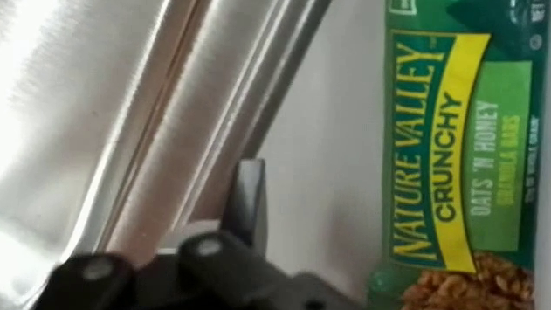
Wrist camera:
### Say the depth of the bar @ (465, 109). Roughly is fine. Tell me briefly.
Close to 16cm.

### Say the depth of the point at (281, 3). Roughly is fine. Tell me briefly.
Close to 18cm.

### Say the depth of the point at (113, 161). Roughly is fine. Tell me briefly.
Close to 33cm.

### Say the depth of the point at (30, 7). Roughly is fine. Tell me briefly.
Close to 32cm.

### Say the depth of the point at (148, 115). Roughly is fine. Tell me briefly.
Close to 31cm.

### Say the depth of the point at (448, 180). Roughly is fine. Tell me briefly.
Close to 17cm.

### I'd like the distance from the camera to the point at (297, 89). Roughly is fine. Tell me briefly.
About 19cm from the camera.

